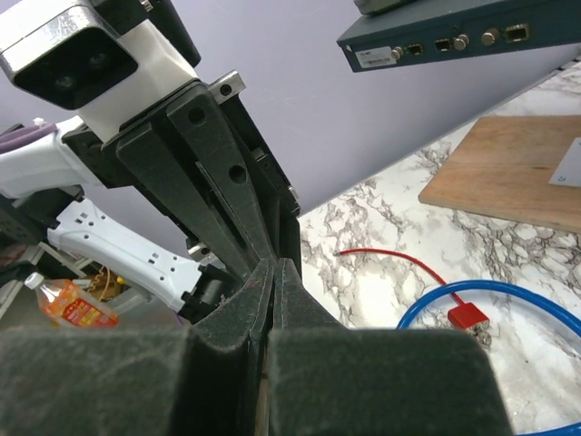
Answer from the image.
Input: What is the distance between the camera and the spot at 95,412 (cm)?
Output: ~2.9 cm
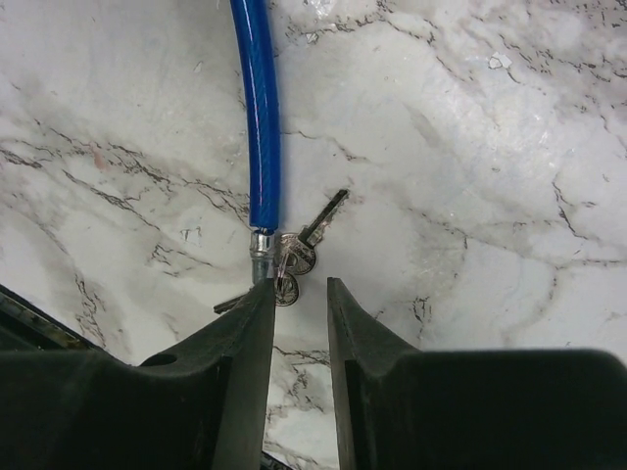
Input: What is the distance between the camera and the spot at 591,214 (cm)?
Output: ~15.0 cm
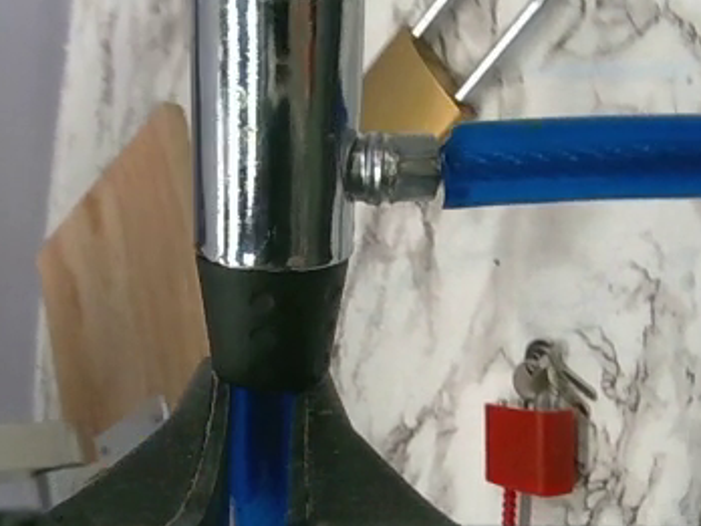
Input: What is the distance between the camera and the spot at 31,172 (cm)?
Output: ~65.5 cm
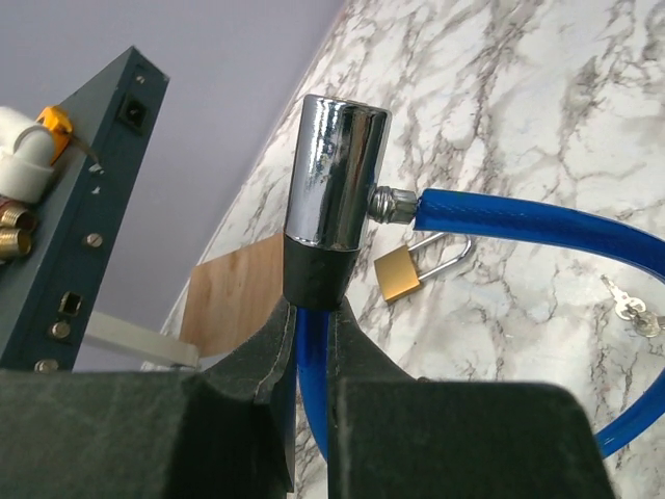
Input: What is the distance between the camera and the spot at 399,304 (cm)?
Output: ~46.0 cm
